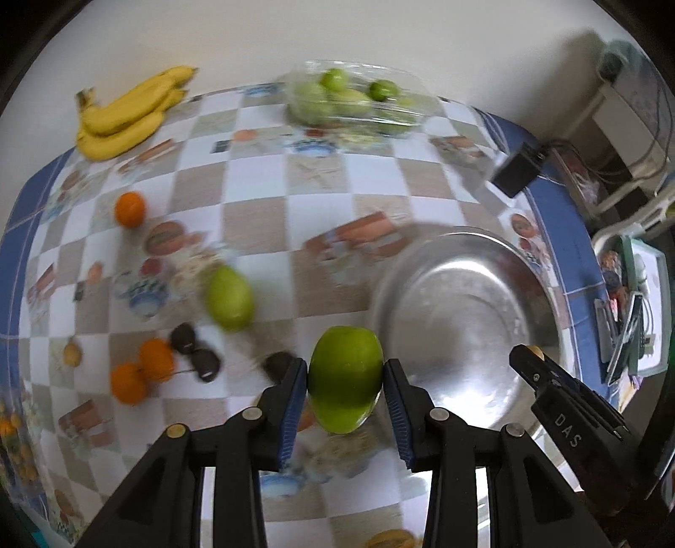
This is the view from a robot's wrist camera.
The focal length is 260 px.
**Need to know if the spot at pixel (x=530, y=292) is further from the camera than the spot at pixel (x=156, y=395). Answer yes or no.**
Yes.

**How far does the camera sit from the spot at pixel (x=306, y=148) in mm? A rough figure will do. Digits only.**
265

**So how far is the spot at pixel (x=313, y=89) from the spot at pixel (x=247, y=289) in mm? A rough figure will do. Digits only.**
260

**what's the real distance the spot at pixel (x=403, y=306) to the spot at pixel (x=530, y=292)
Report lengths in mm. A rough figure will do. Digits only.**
161

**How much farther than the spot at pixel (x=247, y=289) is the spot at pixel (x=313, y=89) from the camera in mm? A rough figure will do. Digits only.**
56

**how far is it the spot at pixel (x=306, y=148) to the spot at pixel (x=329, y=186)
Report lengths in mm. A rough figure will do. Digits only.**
65

